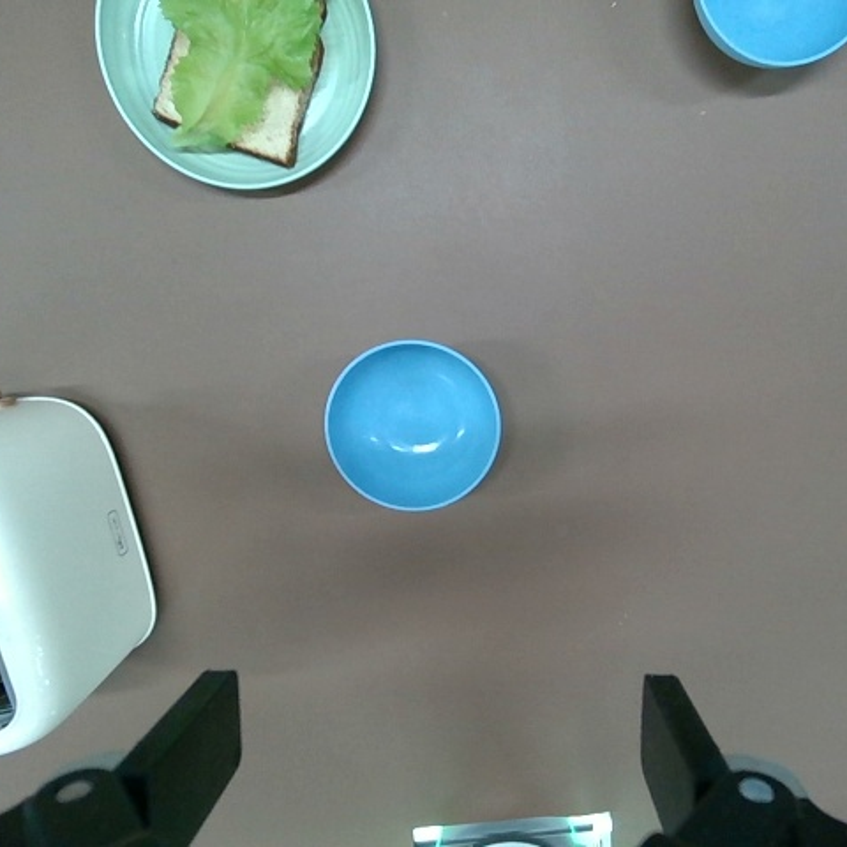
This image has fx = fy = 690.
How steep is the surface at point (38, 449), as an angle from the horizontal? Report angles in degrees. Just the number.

89

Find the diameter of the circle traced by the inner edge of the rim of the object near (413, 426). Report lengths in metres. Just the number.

0.126

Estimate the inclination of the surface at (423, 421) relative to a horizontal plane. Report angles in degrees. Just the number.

2

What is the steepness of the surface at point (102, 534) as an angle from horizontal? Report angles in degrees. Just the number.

89

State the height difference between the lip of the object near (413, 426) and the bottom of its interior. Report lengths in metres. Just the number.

0.037

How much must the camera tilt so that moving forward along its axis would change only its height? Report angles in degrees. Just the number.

13

